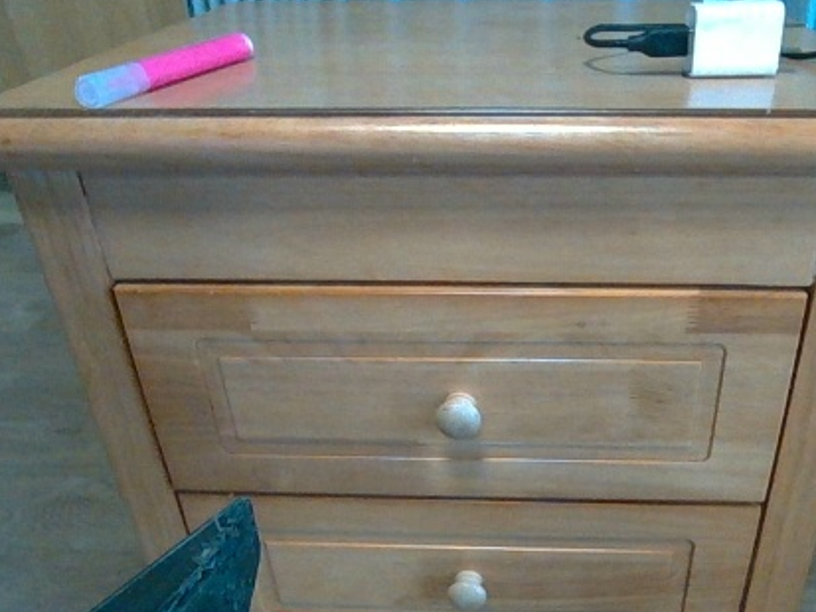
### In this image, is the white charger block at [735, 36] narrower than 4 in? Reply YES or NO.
YES

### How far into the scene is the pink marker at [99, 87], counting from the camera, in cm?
37.3

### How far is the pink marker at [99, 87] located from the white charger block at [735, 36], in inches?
12.5

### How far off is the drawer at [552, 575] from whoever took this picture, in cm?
52.9

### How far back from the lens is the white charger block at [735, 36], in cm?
40.8

